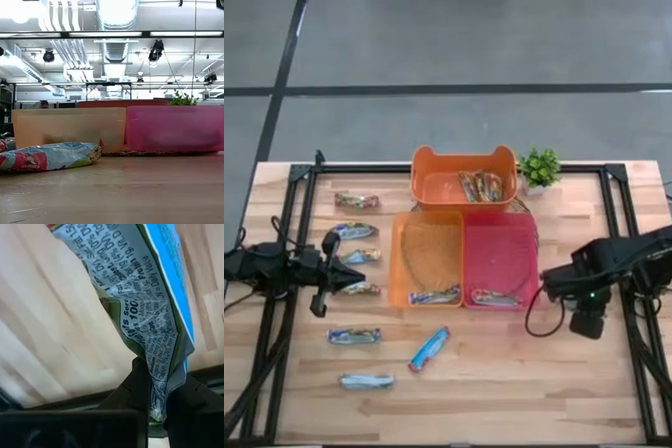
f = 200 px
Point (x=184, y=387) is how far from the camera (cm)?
7.0
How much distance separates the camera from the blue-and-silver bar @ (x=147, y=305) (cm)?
7.2
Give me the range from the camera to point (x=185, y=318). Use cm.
7.1
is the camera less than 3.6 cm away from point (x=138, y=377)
nope
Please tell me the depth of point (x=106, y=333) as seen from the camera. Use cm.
23.5
